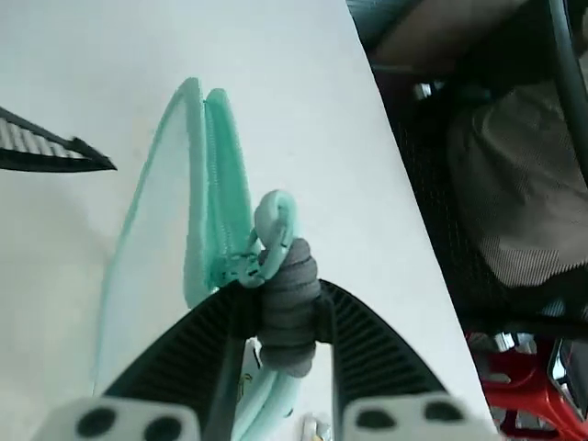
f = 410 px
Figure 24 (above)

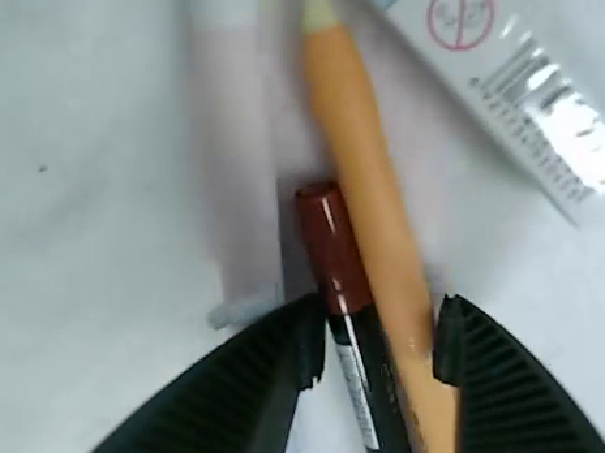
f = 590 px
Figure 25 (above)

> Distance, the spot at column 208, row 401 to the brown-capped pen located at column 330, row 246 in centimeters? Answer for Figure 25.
Measured point to point, the spot at column 208, row 401 and the brown-capped pen located at column 330, row 246 are 4.2 centimetres apart.
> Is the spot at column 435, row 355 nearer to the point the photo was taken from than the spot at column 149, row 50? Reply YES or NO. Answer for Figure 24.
NO.
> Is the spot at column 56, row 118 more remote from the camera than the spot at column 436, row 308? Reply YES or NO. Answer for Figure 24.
NO.
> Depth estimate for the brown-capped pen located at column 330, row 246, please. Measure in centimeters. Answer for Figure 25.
The brown-capped pen located at column 330, row 246 lies at roughly 12.4 centimetres from the camera.
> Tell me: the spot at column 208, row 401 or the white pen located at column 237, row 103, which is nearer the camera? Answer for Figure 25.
Between the spot at column 208, row 401 and the white pen located at column 237, row 103, the one closer to the camera is the spot at column 208, row 401.
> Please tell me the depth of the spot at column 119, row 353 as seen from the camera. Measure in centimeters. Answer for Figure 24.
The distance between the lens and the spot at column 119, row 353 is 31.8 centimetres.
